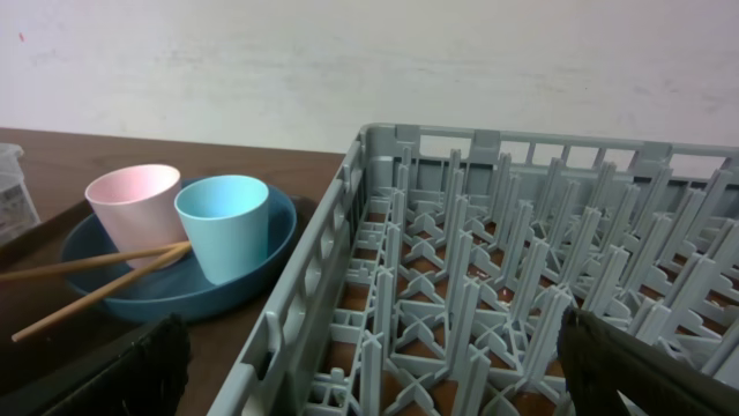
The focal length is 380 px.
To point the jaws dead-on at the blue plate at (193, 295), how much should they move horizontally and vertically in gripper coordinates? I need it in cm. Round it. 13 to the left / 10 down
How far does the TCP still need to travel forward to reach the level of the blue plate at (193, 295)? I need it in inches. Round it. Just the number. 6
